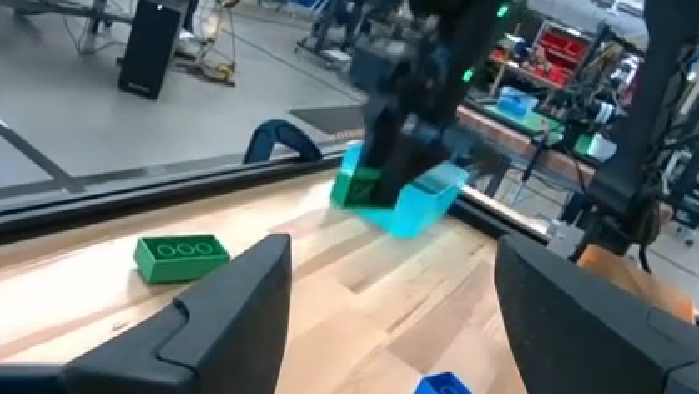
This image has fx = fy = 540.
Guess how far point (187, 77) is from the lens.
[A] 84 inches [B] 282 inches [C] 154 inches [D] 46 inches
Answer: C
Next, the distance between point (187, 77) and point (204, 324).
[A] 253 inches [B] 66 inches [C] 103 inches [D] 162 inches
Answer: D
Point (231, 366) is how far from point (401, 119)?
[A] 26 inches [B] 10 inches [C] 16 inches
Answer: C
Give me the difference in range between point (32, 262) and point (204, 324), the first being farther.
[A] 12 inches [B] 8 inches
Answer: A
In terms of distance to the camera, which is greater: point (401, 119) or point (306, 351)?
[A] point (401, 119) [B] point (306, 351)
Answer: A
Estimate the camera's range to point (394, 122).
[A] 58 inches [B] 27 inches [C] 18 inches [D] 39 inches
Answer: C
